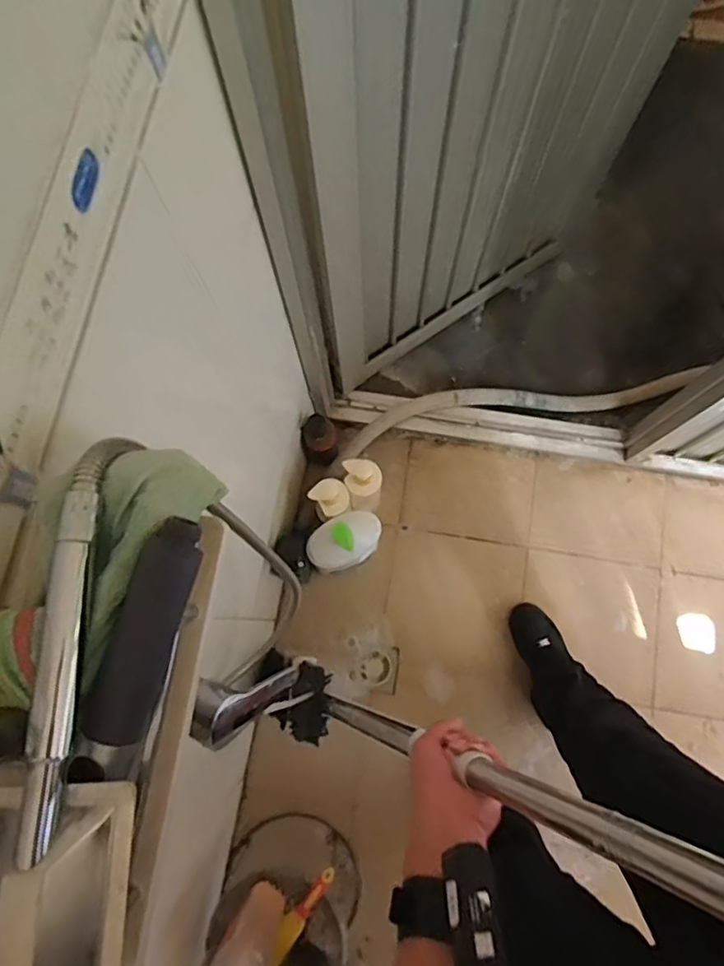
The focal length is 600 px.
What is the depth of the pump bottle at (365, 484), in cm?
124.3
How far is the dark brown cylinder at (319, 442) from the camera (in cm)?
128.7
